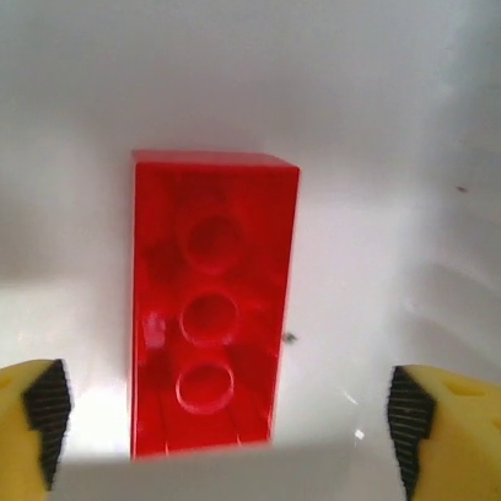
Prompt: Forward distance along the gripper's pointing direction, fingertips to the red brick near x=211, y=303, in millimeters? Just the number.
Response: 10

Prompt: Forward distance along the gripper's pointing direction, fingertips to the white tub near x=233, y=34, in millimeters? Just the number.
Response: 44

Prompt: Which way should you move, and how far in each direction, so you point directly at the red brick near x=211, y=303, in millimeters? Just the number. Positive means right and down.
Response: -4, -12

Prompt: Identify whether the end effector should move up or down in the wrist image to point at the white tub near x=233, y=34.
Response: up

